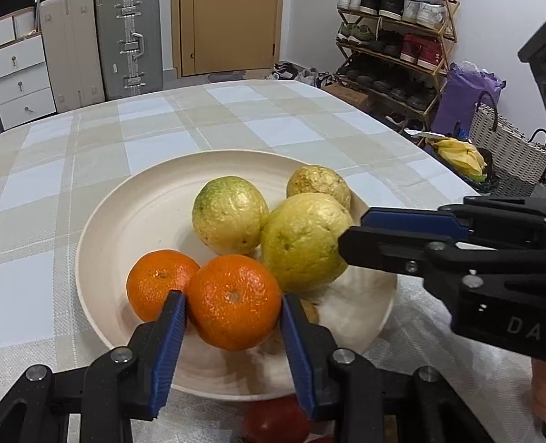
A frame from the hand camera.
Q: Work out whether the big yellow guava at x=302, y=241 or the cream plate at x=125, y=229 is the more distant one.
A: That would be the cream plate.
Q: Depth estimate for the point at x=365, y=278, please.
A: That's 8.0 inches.
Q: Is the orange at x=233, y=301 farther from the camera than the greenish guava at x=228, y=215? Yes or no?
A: No
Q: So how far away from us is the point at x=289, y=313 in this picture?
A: About 4.0 inches.
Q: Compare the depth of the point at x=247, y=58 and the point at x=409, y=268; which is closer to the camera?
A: The point at x=409, y=268, I think.
